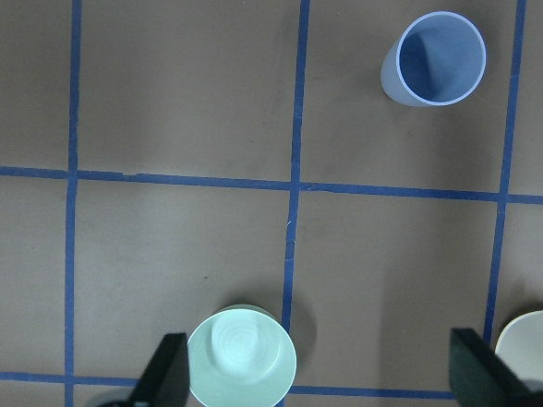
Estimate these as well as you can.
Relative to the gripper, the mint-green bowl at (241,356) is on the left.
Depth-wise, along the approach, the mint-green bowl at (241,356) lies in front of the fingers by 0.311 m.
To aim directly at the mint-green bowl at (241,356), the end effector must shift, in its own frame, down.
